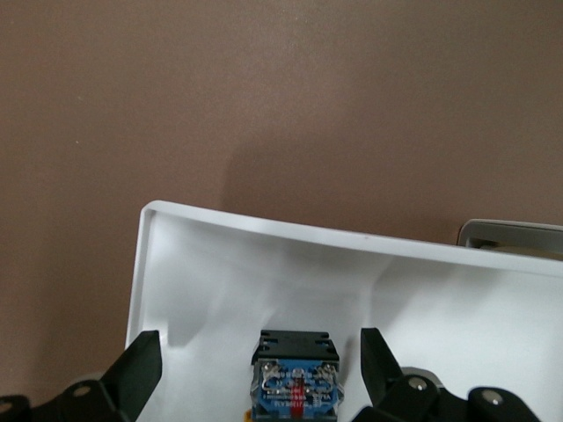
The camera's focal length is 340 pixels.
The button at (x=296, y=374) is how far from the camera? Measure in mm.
Estimated at 135 millimeters.

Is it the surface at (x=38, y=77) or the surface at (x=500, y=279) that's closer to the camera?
The surface at (x=500, y=279) is nearer the lens.

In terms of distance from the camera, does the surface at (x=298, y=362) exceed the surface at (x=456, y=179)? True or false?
false

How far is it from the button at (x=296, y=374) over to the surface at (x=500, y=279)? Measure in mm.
Around 105 millimeters, point to point.

